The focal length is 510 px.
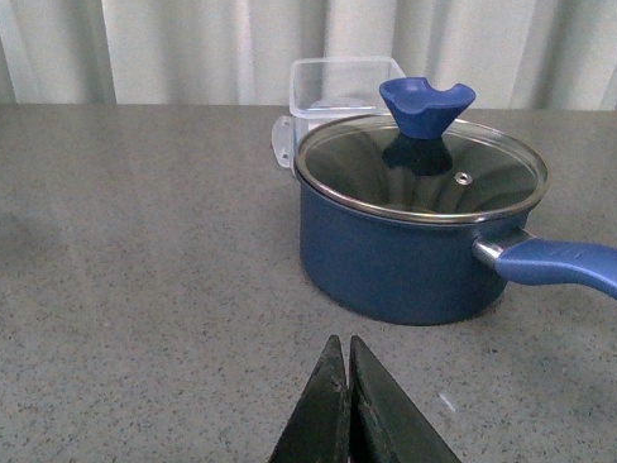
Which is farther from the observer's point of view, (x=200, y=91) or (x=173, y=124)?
(x=200, y=91)

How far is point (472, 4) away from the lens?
2.186ft

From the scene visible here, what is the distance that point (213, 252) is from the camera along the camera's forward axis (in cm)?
41.5

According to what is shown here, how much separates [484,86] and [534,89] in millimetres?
83

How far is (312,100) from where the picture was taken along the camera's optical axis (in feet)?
2.356

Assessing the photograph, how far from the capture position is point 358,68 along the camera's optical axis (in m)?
0.692

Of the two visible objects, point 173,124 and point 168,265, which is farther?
point 173,124

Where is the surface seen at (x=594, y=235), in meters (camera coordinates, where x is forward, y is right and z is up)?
(0.450, 0.252, -0.004)

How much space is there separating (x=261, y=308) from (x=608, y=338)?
23.5 centimetres

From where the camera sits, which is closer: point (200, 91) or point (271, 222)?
point (271, 222)

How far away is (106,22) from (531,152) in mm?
587

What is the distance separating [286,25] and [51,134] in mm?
343

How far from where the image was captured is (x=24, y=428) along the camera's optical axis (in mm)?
266

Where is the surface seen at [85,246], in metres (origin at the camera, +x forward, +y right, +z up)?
(0.419, -0.189, -0.012)

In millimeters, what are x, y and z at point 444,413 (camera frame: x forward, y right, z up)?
(284, 76, -102)

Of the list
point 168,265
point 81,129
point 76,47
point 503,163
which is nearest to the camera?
point 503,163

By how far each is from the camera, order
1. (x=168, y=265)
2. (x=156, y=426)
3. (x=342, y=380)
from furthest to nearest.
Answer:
(x=168, y=265) → (x=156, y=426) → (x=342, y=380)

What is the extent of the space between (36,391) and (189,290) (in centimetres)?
12.1

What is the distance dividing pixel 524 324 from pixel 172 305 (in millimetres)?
245

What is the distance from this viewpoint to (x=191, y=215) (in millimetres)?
467

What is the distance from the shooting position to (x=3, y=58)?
2.358 ft

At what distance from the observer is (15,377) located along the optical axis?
0.970 ft

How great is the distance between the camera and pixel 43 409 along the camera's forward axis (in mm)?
277
